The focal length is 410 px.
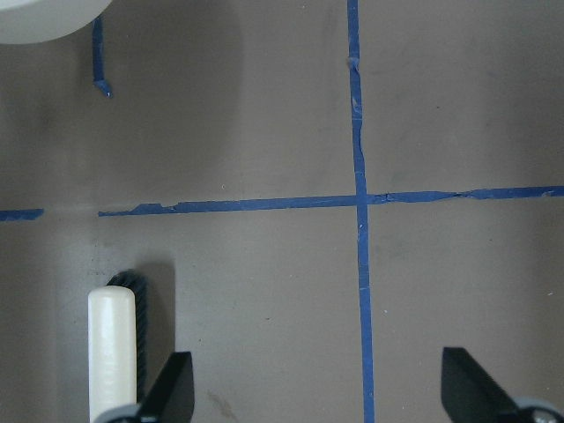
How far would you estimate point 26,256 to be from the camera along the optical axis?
0.389 meters

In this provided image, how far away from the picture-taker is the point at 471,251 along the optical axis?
15.38 inches

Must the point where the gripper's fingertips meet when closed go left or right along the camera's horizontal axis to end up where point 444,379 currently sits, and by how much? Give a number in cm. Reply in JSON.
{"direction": "right", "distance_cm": 4.4}

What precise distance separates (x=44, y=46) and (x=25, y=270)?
0.700 feet

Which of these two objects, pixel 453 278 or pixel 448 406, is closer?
pixel 448 406

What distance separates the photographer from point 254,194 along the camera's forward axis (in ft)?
1.278

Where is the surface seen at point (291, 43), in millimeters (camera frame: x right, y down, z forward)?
(7, -159, 387)

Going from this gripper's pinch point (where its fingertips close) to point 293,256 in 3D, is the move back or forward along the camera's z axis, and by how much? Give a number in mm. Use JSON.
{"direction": "forward", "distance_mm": 230}

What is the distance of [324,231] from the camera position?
1.280ft

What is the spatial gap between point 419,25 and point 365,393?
0.354 meters

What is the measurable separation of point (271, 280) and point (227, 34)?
23.7cm

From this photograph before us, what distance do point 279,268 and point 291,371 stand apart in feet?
0.326

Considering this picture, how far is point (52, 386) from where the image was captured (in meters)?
0.390

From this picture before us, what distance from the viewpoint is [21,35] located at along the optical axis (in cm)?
26.8

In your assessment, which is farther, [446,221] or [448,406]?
[446,221]

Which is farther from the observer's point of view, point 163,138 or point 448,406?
point 163,138

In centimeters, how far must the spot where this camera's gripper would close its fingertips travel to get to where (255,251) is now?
23.4

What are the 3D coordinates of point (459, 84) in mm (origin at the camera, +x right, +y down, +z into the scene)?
(167, -121, 388)

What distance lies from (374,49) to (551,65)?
169 mm

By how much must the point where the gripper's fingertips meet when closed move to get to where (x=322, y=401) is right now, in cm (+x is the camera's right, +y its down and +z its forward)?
(2.5, 12.4, 23.2)

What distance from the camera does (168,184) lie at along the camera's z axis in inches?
15.32

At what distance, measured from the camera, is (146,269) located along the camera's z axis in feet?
1.280

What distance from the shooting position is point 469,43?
388 millimetres

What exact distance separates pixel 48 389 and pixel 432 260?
387 mm

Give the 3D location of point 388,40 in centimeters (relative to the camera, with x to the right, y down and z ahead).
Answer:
(9.9, -16.2, 38.8)
